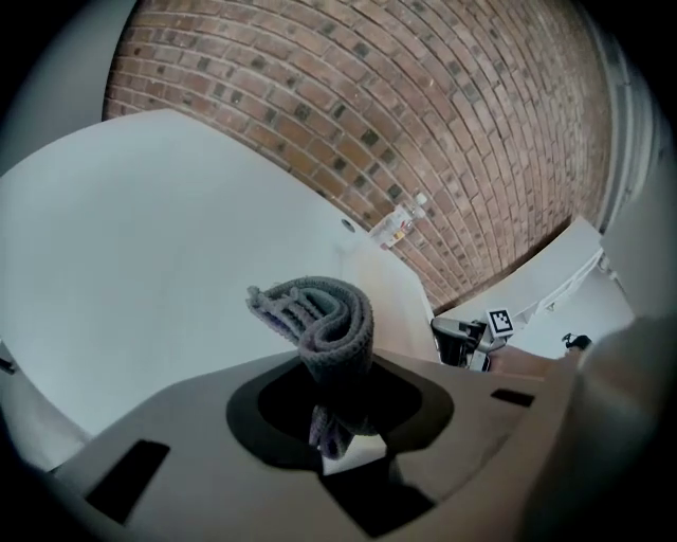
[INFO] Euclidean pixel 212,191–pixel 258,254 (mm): 156
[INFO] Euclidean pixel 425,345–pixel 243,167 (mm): 694
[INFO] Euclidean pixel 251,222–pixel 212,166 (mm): 179
